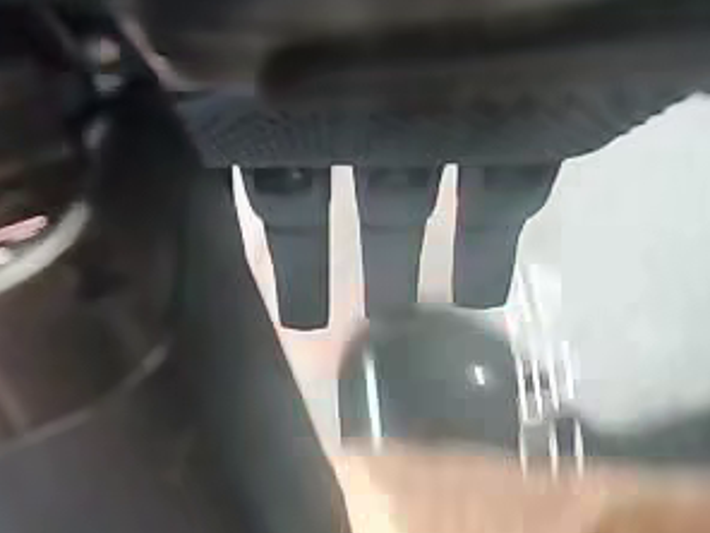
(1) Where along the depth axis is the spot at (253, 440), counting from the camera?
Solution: 7.0 centimeters
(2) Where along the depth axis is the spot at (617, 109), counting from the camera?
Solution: 7.0 centimeters
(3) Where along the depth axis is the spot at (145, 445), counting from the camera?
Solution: 6.2 centimeters
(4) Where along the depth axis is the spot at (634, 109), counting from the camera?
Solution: 7.1 centimeters
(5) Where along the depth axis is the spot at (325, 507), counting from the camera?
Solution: 8.2 centimeters
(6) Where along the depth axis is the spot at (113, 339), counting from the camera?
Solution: 5.9 centimeters
